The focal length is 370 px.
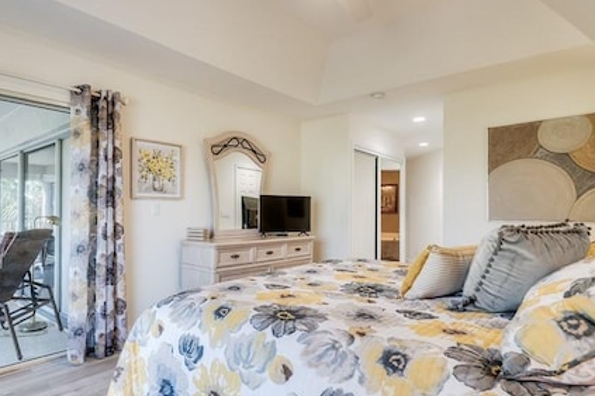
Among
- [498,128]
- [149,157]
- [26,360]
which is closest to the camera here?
[26,360]

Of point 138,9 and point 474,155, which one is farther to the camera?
point 474,155

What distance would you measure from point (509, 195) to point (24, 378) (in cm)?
419

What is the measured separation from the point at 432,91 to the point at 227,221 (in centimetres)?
245

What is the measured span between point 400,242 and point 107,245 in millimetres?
4742

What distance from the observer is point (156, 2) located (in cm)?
254

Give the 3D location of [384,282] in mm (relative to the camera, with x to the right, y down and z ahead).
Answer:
(431, 447, 2003)

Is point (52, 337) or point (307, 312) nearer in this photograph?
point (307, 312)

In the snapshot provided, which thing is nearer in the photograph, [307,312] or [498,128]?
[307,312]

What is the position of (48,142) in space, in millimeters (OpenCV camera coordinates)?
(-2046, -458, 2763)

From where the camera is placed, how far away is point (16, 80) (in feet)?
7.57

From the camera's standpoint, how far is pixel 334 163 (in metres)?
4.83

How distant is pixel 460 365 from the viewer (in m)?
1.00

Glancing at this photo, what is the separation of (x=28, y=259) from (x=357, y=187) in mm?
3973

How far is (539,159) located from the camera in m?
3.62

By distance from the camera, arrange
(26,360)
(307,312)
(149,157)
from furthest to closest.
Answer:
(149,157)
(26,360)
(307,312)

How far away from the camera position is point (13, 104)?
2.45 metres

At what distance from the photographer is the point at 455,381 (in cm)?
96

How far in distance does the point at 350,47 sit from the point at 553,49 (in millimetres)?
1596

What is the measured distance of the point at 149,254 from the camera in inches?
126

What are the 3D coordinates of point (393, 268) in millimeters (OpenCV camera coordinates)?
(577, 455, 2451)

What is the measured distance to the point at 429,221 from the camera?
7.52 meters

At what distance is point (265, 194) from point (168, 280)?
5.11 feet
